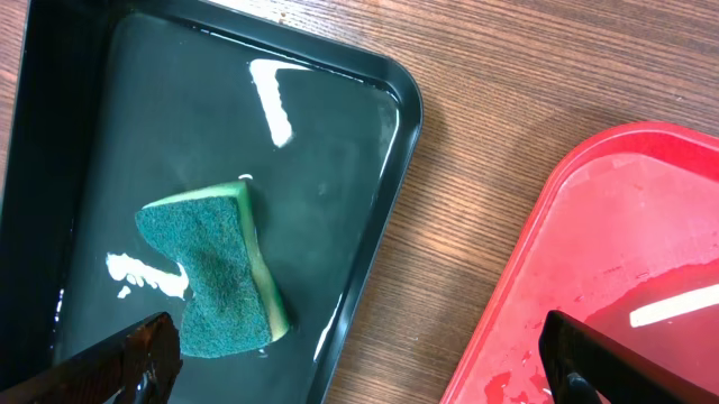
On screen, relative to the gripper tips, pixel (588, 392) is lower.
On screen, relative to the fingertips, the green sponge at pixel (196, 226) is higher.
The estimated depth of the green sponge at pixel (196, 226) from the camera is 18.5 cm.
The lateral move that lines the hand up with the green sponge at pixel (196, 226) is 8.3 cm left.
